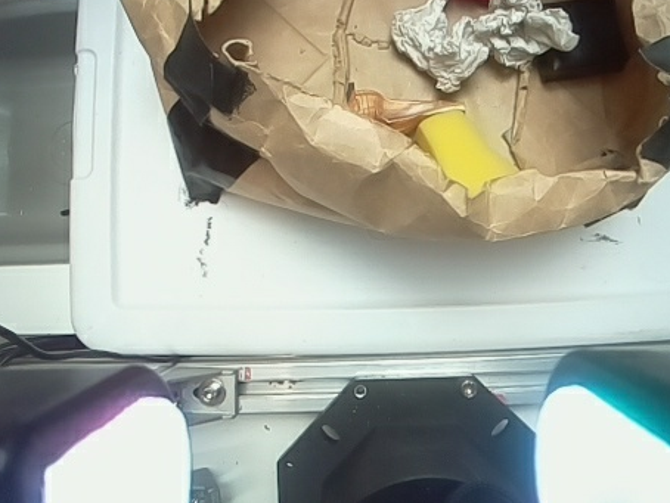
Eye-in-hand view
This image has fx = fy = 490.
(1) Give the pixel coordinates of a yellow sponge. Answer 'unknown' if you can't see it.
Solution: (464, 151)
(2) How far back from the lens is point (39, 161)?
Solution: Around 30.5 cm.
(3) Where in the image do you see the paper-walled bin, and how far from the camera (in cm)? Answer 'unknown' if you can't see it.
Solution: (341, 145), 17.3 cm
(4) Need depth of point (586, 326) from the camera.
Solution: Around 28.1 cm.
